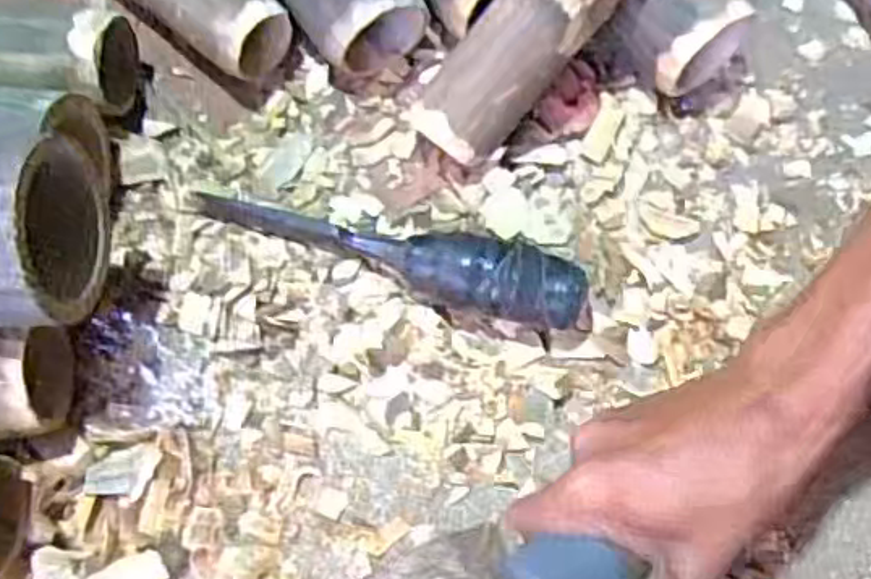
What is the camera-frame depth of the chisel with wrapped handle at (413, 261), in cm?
45.6
